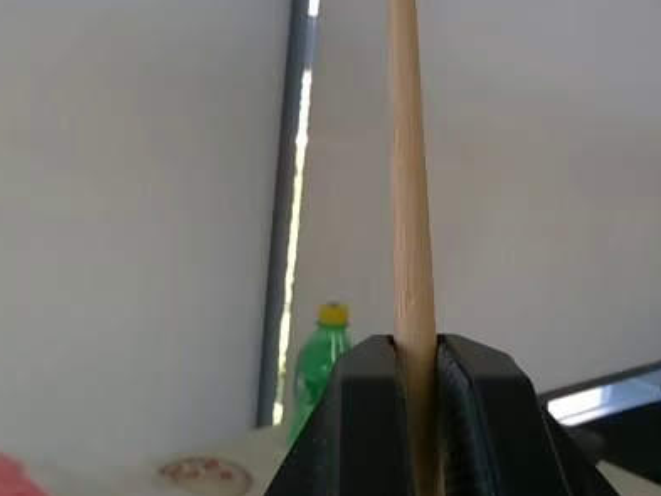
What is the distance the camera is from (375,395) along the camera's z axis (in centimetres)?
7.2

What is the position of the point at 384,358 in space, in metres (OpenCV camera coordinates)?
(0.007, 0.014, 0.083)

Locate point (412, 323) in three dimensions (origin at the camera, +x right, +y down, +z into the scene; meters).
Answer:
(0.012, 0.011, 0.094)

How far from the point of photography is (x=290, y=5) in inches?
34.47

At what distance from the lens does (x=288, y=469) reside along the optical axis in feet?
0.222

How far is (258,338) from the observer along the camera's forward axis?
0.938m

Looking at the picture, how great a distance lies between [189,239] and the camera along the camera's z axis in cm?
83.4

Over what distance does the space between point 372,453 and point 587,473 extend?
22mm

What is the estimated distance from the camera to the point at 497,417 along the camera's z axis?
0.229 ft

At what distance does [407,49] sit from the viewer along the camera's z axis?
10.9 centimetres

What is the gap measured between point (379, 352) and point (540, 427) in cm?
2.5

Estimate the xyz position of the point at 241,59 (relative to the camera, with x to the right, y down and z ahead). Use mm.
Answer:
(-108, -229, 841)

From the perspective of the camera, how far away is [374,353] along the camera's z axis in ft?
0.281

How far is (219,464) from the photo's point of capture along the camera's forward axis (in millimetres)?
611
